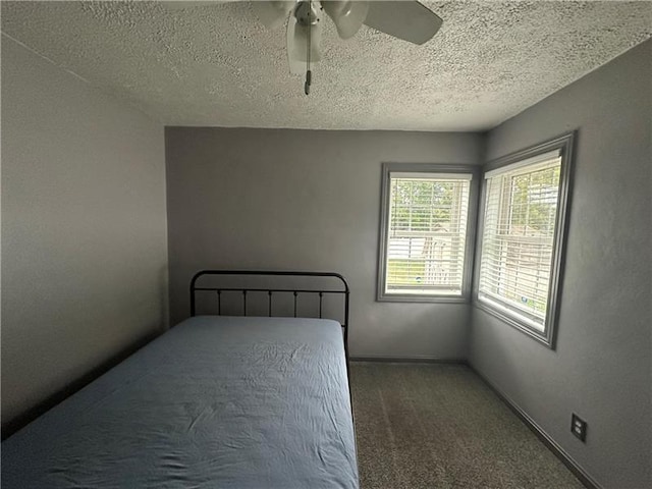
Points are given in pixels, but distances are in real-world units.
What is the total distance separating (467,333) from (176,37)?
3172 millimetres

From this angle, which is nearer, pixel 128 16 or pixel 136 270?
pixel 128 16

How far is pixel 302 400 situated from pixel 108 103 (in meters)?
2.31

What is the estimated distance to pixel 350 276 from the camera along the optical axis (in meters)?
2.68

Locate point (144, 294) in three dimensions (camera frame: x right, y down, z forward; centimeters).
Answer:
(-156, 43, 232)

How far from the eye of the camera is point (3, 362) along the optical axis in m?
1.31

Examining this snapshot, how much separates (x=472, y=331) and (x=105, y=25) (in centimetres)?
338

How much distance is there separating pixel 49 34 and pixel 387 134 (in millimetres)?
2301

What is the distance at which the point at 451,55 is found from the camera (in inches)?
55.5

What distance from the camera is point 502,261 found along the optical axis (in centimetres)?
229

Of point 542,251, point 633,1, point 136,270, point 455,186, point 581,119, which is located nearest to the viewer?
point 633,1

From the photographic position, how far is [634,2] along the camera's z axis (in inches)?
41.9

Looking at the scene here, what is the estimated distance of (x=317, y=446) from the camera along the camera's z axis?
39.4 inches

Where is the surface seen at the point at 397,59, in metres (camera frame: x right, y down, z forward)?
(0.38, -0.99, 1.45)

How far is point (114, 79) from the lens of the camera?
173 centimetres

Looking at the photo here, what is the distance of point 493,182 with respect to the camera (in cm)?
244

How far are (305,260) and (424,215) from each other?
4.11 ft

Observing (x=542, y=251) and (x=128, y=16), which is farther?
(x=542, y=251)

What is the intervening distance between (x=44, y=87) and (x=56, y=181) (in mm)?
507

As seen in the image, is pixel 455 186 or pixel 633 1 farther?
pixel 455 186

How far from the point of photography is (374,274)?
106 inches

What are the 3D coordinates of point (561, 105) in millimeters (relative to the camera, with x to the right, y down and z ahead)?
(1481, -873, 1707)

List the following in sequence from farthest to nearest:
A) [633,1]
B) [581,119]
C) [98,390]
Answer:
[581,119] → [98,390] → [633,1]
